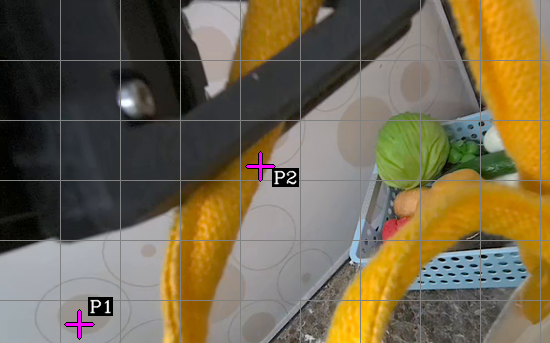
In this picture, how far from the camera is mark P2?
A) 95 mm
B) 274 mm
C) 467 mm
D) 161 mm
A)
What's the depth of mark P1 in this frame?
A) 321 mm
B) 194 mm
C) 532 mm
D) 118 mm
C)
